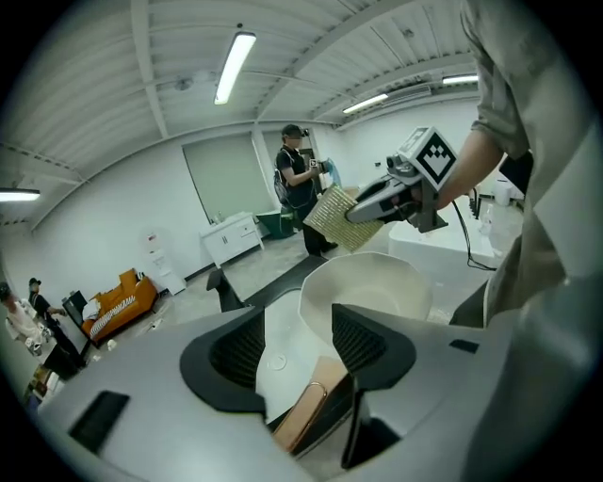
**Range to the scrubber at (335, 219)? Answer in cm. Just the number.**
24.5

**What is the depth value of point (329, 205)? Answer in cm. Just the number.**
23.7

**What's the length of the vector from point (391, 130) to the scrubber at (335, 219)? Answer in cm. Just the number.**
493.0

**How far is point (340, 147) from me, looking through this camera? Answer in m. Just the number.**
4.498

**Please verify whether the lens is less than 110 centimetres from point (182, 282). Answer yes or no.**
no

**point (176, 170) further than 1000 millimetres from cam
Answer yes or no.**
yes

